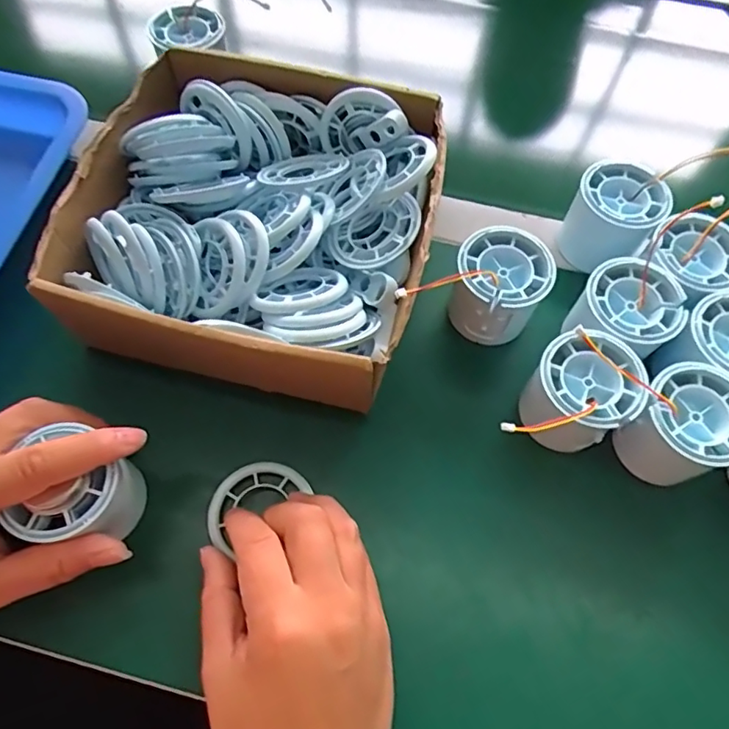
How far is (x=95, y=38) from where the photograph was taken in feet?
6.876

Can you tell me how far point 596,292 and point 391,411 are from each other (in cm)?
13.9

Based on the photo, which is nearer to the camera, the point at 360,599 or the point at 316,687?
the point at 316,687

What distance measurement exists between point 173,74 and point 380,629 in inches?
14.54

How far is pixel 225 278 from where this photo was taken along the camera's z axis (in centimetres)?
31.9

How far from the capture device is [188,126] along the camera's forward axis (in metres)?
0.325

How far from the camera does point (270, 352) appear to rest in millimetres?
274

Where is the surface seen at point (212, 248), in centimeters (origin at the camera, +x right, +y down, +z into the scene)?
(-9.0, -6.9, 33.5)

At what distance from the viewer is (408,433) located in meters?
0.354

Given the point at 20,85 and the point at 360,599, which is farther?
the point at 20,85

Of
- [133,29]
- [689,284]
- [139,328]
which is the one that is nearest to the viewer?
[139,328]

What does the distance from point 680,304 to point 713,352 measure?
3.1cm

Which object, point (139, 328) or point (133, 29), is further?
point (133, 29)

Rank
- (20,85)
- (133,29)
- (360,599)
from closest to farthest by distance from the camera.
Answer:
(360,599) < (20,85) < (133,29)

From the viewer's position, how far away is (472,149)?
165.0 centimetres

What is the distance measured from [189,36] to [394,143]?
0.193 meters

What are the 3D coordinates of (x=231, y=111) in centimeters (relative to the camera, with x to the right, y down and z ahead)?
(-8.6, -16.3, 36.1)

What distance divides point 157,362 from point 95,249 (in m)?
0.075

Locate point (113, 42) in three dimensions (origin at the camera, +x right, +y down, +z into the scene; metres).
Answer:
(-0.904, -1.161, 2.025)

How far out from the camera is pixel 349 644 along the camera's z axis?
0.786 feet

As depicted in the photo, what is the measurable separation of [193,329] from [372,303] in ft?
0.331

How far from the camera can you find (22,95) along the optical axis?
400mm

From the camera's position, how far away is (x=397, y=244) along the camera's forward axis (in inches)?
12.62
